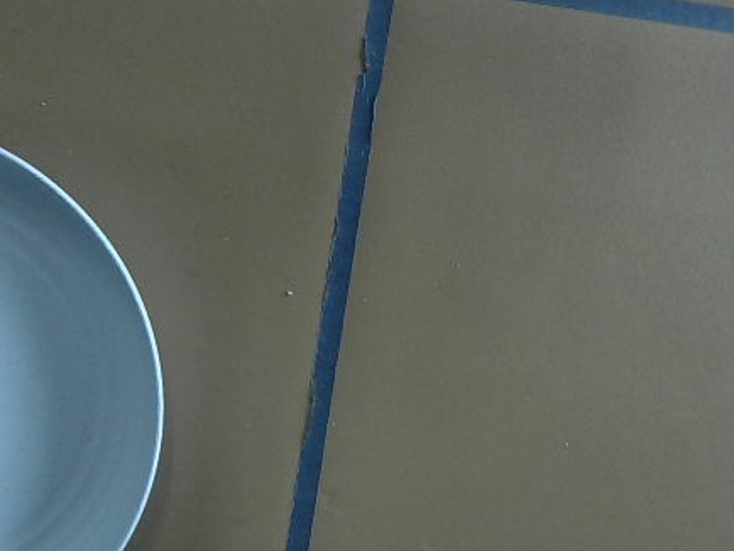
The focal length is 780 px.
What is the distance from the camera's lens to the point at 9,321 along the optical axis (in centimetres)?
32.6

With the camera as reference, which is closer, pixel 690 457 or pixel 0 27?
pixel 0 27

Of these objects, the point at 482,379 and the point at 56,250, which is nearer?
the point at 56,250

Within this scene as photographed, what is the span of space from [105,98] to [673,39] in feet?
0.785

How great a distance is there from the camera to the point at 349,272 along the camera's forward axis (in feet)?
1.099

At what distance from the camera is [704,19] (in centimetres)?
33.1

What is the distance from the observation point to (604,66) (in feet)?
1.086

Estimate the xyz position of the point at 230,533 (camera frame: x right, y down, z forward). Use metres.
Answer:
(-0.060, 0.114, 0.343)

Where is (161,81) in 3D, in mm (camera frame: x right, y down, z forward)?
(-86, -81, 326)

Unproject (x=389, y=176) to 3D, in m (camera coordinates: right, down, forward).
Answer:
(0.010, -0.042, 0.332)

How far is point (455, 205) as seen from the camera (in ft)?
1.096

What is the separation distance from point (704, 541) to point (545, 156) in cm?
18.5

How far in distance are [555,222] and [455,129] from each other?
5.8 centimetres

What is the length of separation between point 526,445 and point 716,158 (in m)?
0.147

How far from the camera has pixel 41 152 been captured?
327mm

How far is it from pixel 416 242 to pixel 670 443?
142 mm

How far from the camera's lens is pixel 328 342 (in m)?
0.337

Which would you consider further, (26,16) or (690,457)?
(690,457)

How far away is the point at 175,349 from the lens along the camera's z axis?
1.102 ft

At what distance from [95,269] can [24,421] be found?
2.96 inches

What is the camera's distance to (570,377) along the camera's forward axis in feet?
1.122
